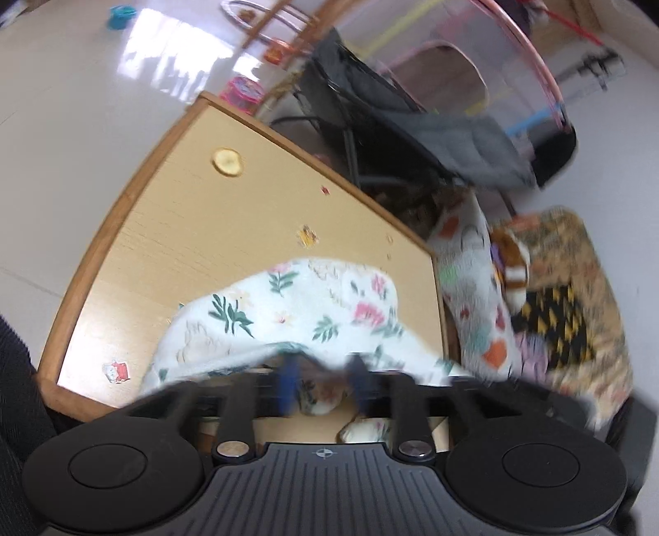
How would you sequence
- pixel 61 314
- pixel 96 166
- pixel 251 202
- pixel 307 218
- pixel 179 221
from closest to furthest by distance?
pixel 61 314 → pixel 179 221 → pixel 251 202 → pixel 307 218 → pixel 96 166

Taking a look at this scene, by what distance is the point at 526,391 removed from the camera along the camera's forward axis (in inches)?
7.46

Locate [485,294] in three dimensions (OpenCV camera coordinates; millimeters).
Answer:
(546, 24, 962)

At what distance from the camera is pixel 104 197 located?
608 millimetres

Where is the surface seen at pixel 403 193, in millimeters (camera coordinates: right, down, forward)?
(369, -448, 1411)

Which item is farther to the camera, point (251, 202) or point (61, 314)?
point (251, 202)

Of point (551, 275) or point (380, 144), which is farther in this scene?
point (551, 275)

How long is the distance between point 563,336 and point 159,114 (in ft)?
5.750

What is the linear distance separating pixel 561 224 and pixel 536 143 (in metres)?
0.443

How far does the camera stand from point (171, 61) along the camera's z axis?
3.013ft

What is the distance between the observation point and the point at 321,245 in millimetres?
348

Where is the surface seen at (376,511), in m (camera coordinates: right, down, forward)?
(0.009, 0.039, 0.043)

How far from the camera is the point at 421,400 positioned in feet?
0.267

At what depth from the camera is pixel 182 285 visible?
21.9cm

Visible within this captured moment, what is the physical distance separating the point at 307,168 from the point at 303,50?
1583mm

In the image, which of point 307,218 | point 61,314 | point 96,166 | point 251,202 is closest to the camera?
point 61,314

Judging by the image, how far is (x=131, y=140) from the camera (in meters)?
0.705

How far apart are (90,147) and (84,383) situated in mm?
814

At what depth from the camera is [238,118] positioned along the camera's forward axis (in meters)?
0.335

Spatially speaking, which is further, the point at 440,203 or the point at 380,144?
the point at 440,203

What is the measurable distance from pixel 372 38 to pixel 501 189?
943mm

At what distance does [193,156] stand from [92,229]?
512mm

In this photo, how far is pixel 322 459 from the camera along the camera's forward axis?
57mm
